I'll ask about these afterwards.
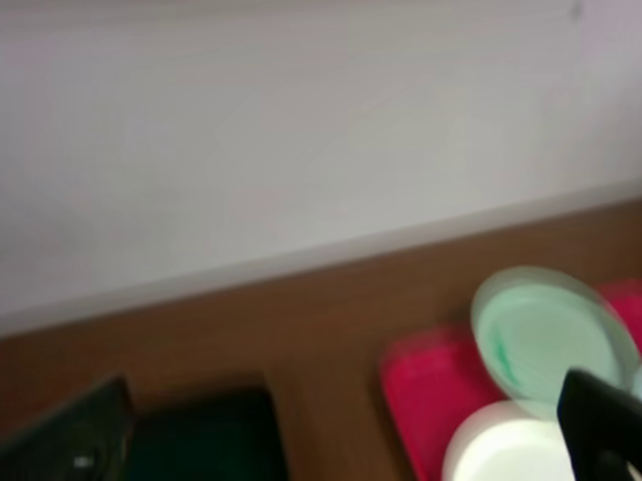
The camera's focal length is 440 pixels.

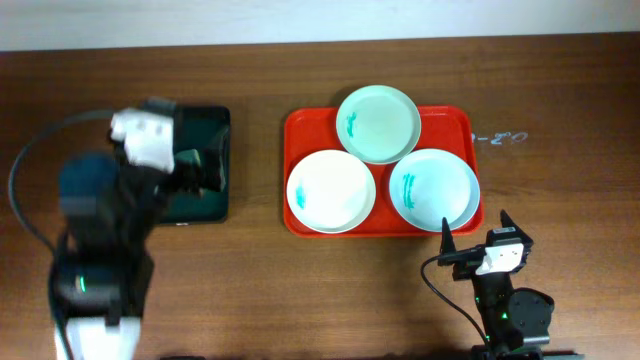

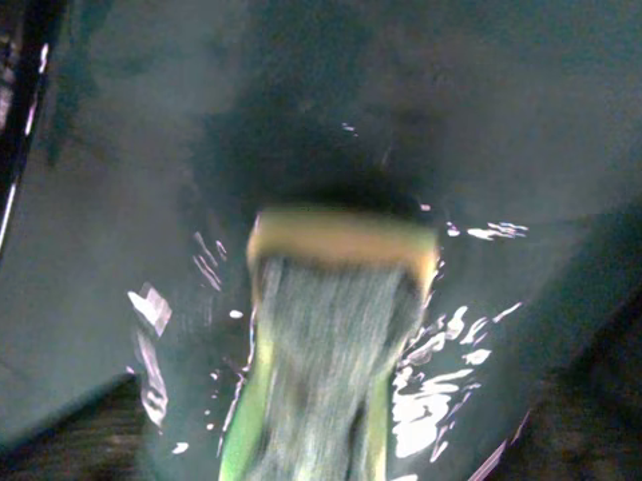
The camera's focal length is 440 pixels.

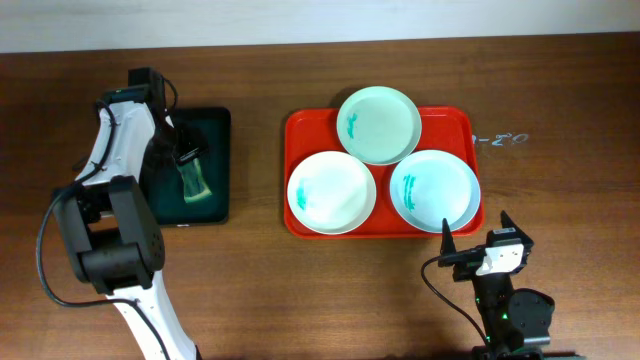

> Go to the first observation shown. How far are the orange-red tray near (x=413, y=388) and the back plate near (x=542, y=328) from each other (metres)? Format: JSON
{"estimate_m": 0.186}
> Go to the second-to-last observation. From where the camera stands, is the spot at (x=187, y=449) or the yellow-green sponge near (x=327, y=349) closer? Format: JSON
{"estimate": "yellow-green sponge near (x=327, y=349)"}
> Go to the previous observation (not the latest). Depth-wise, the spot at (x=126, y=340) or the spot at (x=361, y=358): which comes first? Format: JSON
{"estimate": "spot at (x=361, y=358)"}
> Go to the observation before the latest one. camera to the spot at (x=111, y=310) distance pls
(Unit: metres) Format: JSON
{"estimate_m": 0.127}
